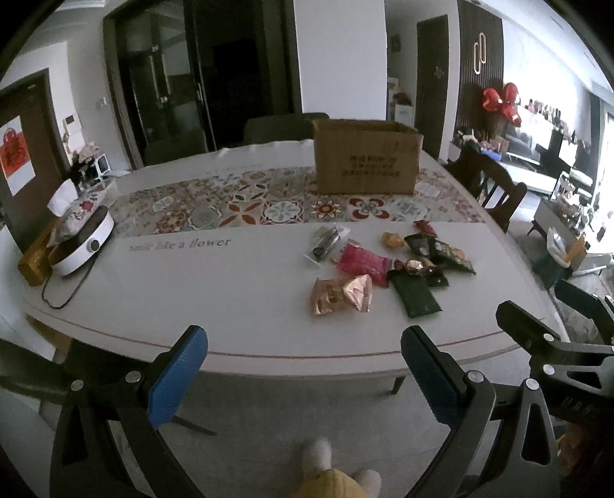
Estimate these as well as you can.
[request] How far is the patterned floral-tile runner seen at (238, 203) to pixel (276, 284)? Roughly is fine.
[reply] Approx. 28cm.
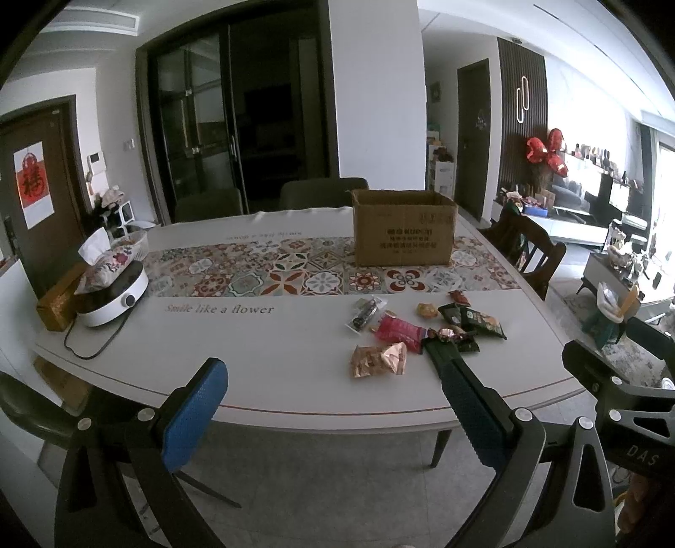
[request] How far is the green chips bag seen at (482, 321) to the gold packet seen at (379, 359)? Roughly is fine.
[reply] Approx. 21cm.
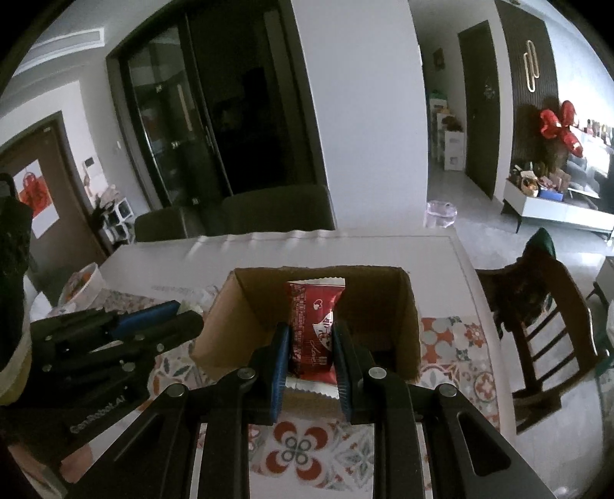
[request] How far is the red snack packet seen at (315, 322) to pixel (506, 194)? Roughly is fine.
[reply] Approx. 253cm.
